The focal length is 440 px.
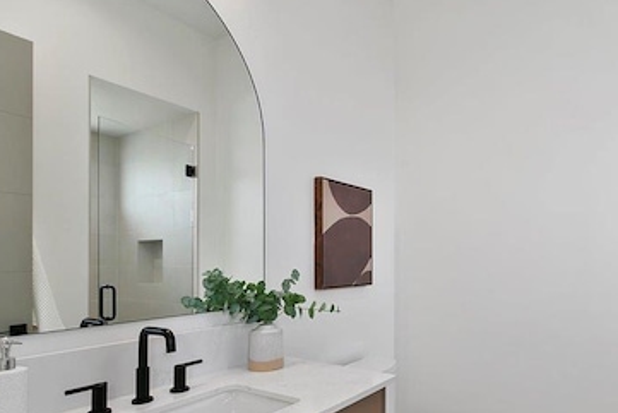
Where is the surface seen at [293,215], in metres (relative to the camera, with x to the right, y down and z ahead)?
(-0.04, 0.04, 1.88)

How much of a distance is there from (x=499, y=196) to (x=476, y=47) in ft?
2.58

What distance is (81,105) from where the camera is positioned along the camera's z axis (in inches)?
52.7

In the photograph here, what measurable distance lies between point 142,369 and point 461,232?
1596 mm

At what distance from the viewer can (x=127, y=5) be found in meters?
1.48

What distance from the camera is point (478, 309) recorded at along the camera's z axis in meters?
2.11

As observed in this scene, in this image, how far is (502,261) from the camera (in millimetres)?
2054

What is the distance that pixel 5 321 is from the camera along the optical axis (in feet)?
3.80

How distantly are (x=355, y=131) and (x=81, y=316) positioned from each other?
1.45 metres

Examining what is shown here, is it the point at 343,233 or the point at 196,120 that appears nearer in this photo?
the point at 196,120

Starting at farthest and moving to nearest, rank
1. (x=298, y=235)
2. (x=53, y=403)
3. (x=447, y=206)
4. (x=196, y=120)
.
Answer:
(x=447, y=206), (x=298, y=235), (x=196, y=120), (x=53, y=403)

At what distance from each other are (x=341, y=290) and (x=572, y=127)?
4.30 ft

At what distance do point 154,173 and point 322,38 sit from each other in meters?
1.05

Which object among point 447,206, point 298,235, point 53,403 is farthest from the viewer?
point 447,206

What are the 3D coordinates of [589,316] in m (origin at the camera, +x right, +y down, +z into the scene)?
(1.26, 0.49, 1.76)

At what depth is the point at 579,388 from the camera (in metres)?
1.75

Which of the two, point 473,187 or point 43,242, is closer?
point 43,242

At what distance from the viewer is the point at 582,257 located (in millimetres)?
1804

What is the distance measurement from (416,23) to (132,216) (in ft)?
6.21

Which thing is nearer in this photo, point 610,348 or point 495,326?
point 610,348

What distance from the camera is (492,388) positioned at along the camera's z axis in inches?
79.3

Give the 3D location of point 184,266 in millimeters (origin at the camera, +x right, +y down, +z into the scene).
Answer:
(-385, 203, 1529)

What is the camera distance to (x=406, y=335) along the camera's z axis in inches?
93.5
